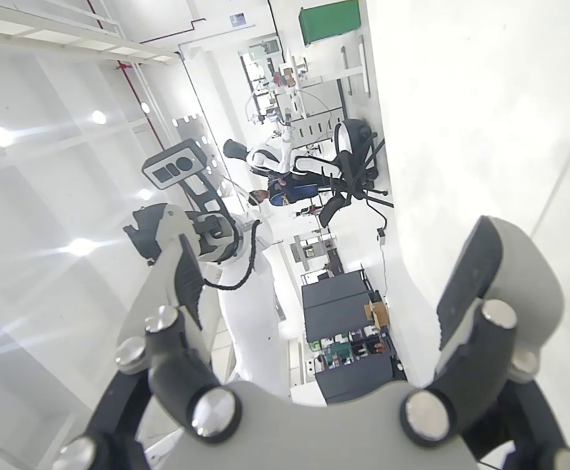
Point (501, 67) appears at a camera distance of 14 centimetres.
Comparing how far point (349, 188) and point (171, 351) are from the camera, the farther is point (349, 188).
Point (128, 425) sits 8 centimetres from the camera.
